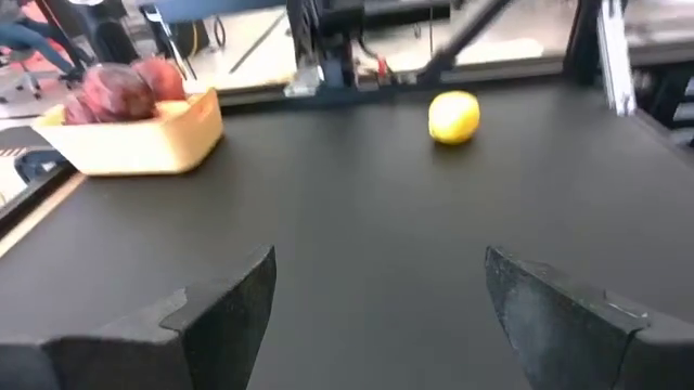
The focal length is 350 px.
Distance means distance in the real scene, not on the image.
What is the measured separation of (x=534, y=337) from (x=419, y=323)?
180mm

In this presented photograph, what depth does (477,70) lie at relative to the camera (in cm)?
54.7

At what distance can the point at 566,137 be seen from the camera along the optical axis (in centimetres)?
41.0

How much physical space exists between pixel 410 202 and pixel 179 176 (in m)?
0.298

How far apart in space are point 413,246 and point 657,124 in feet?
1.127

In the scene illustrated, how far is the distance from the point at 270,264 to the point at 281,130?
437mm

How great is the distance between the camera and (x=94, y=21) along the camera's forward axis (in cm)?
113.1

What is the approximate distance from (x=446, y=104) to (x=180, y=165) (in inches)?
13.06

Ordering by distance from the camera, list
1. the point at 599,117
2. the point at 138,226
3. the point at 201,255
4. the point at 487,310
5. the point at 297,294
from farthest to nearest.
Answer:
the point at 599,117
the point at 138,226
the point at 201,255
the point at 297,294
the point at 487,310

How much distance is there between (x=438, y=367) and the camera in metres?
0.226

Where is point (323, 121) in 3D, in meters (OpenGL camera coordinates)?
(-0.039, 0.112, -0.513)

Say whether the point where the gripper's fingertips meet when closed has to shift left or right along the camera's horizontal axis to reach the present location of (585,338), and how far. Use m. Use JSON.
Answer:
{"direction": "right", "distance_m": 0.035}

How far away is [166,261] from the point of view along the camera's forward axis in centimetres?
33.2

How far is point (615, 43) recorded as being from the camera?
0.449 m

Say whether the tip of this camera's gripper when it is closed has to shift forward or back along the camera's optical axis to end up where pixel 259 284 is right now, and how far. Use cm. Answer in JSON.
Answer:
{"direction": "back", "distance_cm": 1.9}

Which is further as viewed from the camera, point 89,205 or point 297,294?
point 89,205

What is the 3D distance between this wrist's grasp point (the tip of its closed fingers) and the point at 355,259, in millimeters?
200

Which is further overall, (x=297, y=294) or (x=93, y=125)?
(x=93, y=125)

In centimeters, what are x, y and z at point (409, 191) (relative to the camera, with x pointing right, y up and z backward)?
(6.2, 0.8, -36.9)

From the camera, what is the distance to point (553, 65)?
52.4 centimetres

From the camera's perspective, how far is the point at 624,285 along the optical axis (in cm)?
25.5

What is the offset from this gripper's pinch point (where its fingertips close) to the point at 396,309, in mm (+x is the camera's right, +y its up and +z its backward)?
(25, -64, -154)

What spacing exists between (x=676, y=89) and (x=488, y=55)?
0.276 meters

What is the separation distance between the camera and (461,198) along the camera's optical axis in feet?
1.147

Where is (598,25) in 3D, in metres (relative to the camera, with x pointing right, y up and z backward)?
(0.330, 0.231, -0.462)

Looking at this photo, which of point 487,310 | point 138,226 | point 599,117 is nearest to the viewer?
point 487,310

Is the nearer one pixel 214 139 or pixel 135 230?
pixel 135 230
